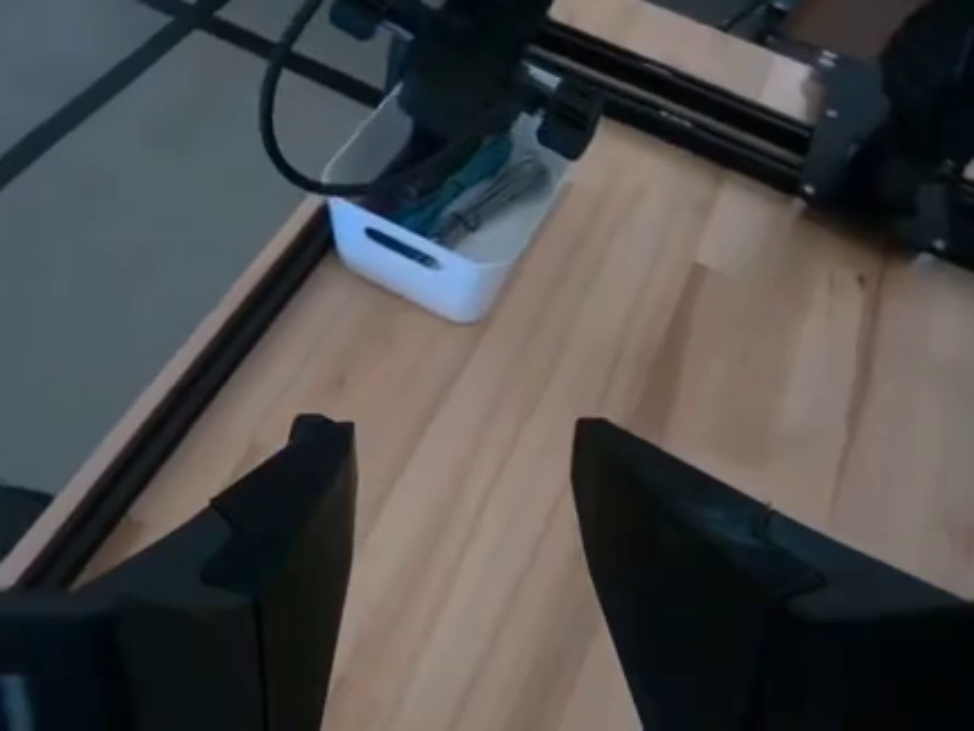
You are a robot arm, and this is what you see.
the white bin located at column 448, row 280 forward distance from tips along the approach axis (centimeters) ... 37.3
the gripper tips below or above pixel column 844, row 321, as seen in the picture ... below
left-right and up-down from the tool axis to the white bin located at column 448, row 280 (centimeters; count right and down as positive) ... 1.3, 8.0
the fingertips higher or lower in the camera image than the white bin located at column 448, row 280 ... lower
